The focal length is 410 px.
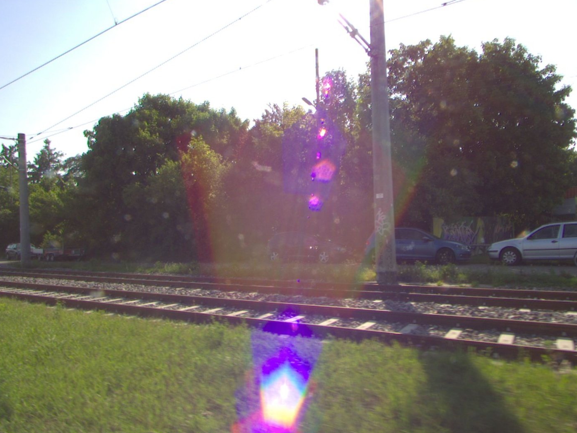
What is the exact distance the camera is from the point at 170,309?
8167 millimetres

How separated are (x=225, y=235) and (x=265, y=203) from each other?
10.5ft

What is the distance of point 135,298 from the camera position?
9858 millimetres

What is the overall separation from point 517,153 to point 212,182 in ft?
67.4

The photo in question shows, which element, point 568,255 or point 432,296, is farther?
point 568,255

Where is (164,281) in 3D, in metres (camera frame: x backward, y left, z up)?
(-13.95, 4.24, -2.13)

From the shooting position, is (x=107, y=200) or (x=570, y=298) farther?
(x=107, y=200)

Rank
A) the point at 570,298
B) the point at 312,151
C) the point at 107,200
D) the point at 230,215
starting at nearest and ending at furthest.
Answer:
1. the point at 570,298
2. the point at 312,151
3. the point at 230,215
4. the point at 107,200

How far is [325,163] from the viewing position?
21.3 meters

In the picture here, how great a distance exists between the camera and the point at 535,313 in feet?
20.4

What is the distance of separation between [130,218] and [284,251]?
14.6 metres

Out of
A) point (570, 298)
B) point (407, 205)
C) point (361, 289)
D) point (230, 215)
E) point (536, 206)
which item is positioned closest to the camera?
point (570, 298)

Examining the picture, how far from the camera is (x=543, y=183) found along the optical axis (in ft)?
92.2

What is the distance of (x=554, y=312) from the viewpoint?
6625mm

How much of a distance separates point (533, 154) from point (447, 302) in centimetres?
2401

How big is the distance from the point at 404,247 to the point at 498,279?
21.0 feet

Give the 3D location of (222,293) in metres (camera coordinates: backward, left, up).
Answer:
(-9.77, 1.59, -1.78)

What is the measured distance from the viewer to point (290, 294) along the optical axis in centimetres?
943

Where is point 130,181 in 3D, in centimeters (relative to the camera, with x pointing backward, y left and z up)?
(-2965, 1129, 238)

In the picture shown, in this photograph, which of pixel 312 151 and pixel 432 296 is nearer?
pixel 432 296

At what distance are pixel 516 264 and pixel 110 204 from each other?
97.1 ft

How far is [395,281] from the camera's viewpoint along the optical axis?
10.7 meters

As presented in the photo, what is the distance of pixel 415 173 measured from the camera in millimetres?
20362
